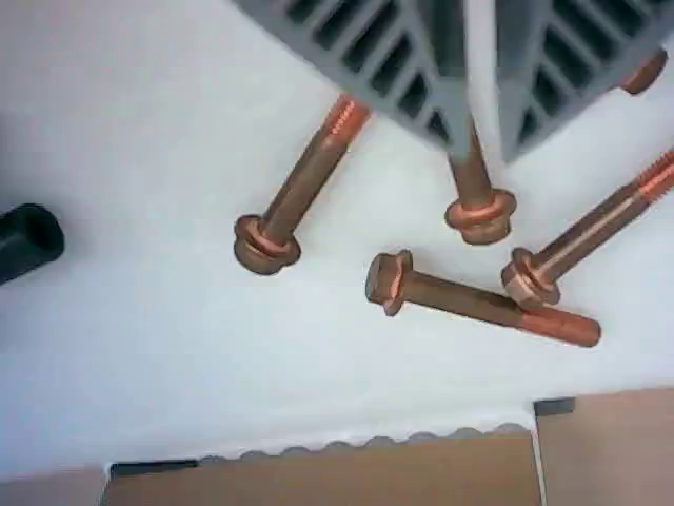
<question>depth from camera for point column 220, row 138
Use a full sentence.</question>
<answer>Point column 220, row 138 has a depth from the camera of 14.4 cm.</answer>
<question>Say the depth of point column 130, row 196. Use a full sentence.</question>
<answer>The distance from the camera to point column 130, row 196 is 16.0 cm.</answer>
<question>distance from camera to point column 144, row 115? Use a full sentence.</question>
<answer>The photo places point column 144, row 115 at a depth of 14.2 cm.</answer>
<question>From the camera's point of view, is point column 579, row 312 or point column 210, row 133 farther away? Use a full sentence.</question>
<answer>Between point column 210, row 133 and point column 579, row 312, the object deeper in the scene is point column 579, row 312.</answer>
